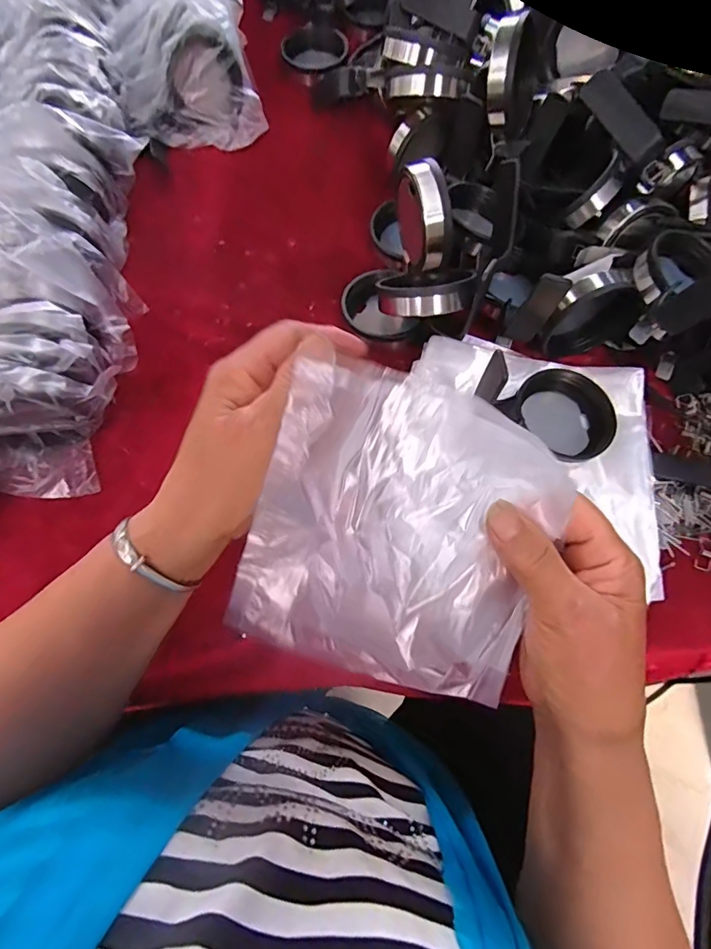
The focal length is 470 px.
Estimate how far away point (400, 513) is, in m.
0.218
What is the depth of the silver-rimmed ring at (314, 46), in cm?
50.9
